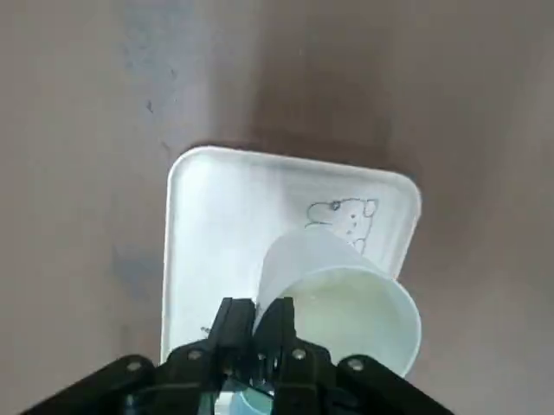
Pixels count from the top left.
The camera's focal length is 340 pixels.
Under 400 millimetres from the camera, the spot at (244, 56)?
Yes.
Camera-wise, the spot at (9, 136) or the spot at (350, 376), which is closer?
The spot at (350, 376).
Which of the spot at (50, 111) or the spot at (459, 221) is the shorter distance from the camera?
The spot at (50, 111).
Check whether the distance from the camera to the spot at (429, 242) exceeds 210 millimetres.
Yes.
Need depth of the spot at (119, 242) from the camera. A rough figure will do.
About 301 millimetres.
